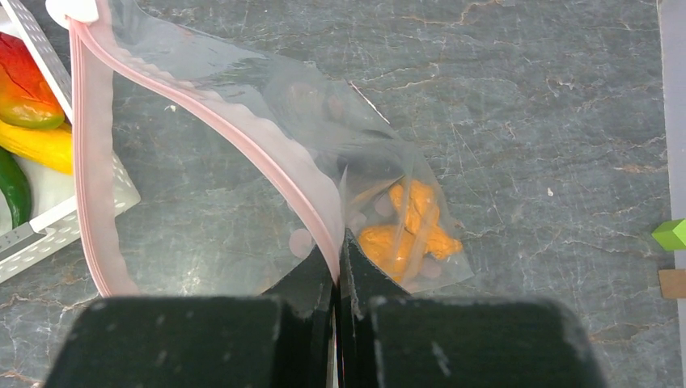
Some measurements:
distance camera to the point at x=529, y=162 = 40.5 centimetres
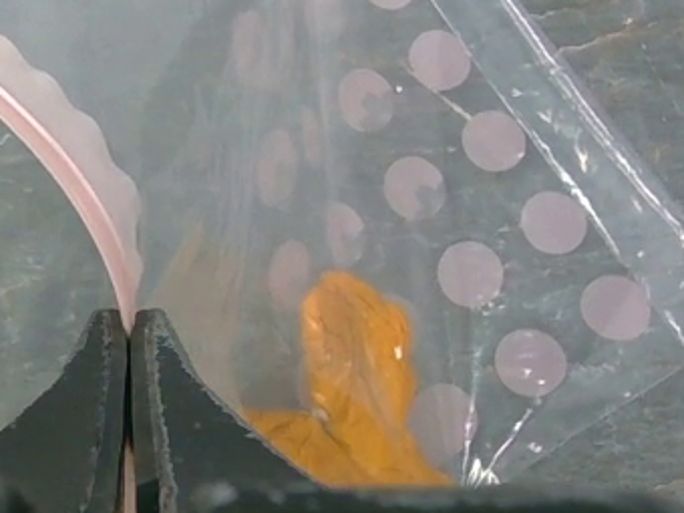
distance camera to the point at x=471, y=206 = 38.6 centimetres
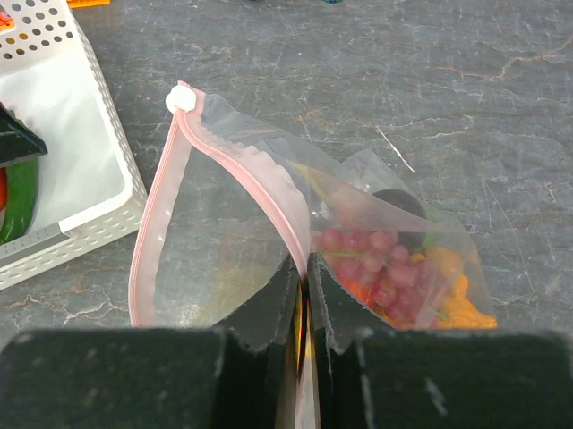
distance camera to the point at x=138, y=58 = 48.8 centimetres
